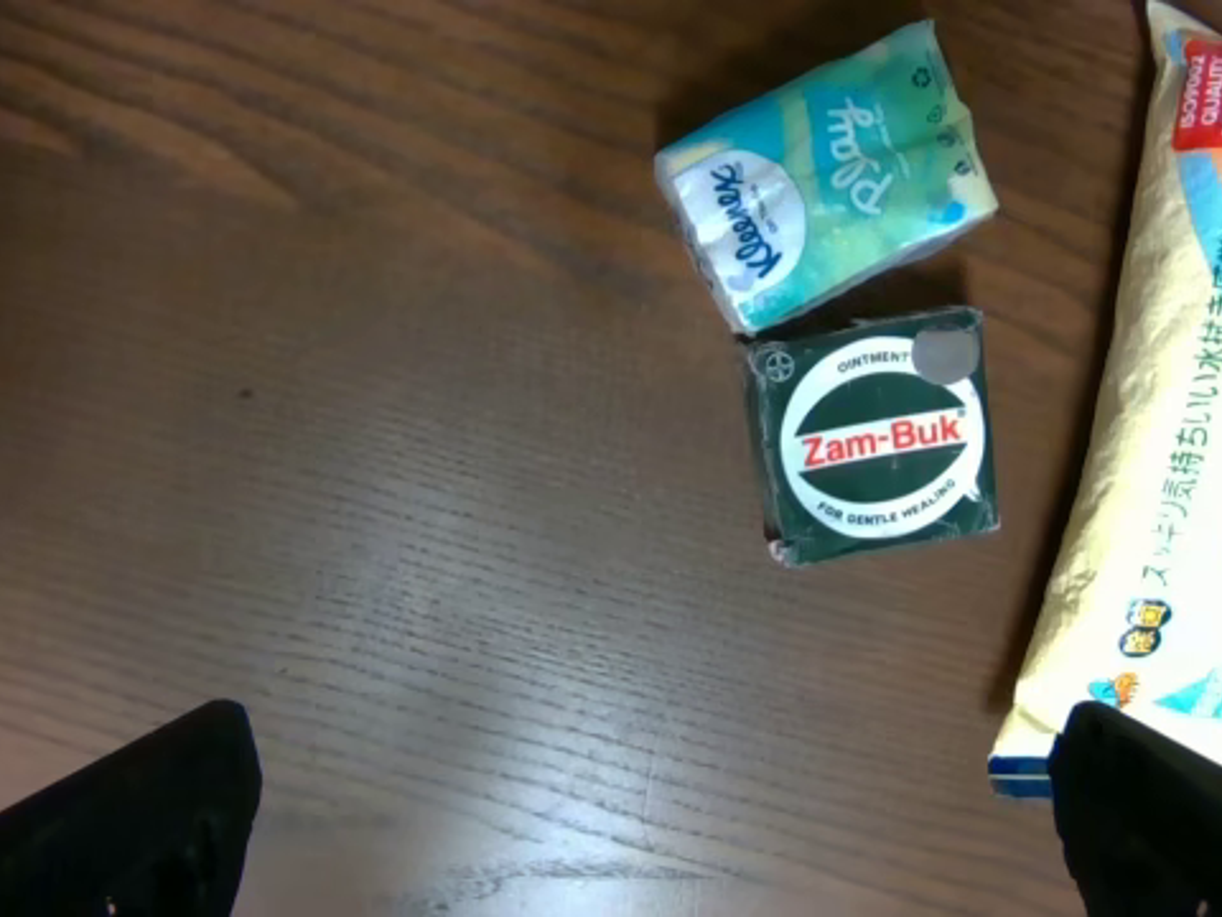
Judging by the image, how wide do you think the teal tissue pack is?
The teal tissue pack has a width of 2.0 inches.
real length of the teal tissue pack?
The span of the teal tissue pack along its longest direction is 3.0 inches.
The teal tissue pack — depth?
From the viewpoint of this photo, the teal tissue pack is 8.0 inches away.
